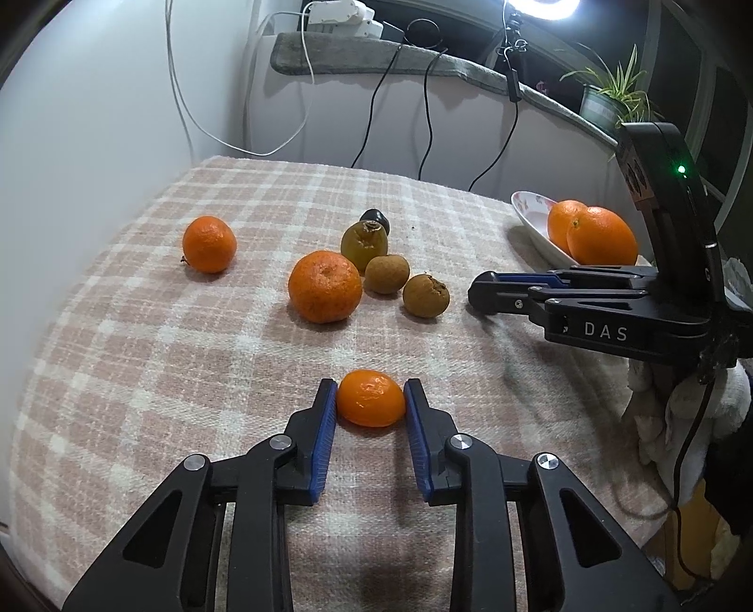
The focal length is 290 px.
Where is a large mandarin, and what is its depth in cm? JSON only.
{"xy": [325, 286], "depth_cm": 13.8}
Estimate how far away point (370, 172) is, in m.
0.32
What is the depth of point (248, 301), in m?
0.15
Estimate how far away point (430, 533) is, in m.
0.09
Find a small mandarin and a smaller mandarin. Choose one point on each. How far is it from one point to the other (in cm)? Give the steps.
Small mandarin: at (371, 398), depth ≈ 10.8 cm
Smaller mandarin: at (208, 244), depth ≈ 15.0 cm
Difference in the image plane ≈ 12.2 cm
Depth difference = 15.0 - 10.8 = 4.2 cm
Distance = √(difference in the image plane² + depth difference²) = √(12.2² + 4.2²) = 12.9 cm
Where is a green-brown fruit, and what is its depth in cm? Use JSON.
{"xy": [365, 241], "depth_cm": 18.2}
